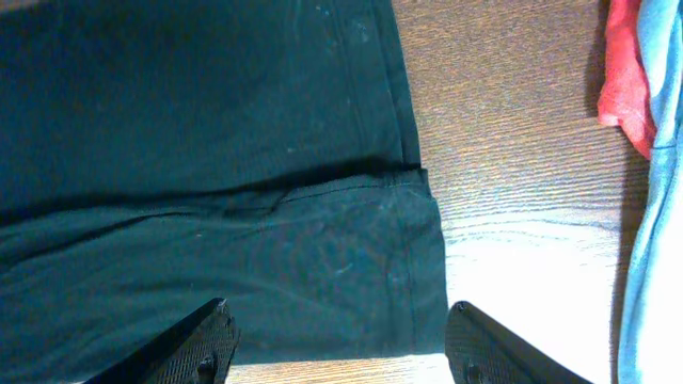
Prompt: Mirror this picture across its vertical midline: is the light grey-blue garment at column 656, row 235 now left or right of centre? Format: JSON
Response: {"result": "left"}

Prompt: Could the gripper sweep through the whole left half of the photo and hit the part of the light grey-blue garment at column 656, row 235? Format: JSON
Response: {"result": "no"}

